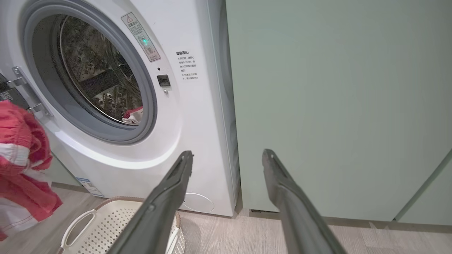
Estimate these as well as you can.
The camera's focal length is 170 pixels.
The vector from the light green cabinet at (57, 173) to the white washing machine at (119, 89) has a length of 41 cm.
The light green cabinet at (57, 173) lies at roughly 65 cm from the camera.
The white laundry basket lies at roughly 54 cm from the camera.
